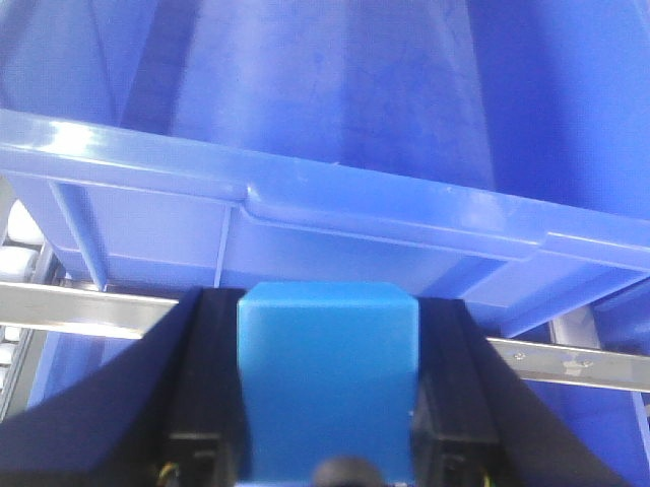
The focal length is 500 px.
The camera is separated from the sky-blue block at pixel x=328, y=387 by 9 centimetres.
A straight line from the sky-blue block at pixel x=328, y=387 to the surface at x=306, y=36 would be 43 centimetres long.
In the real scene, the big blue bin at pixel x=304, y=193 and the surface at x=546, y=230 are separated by 10 centimetres, point to point.
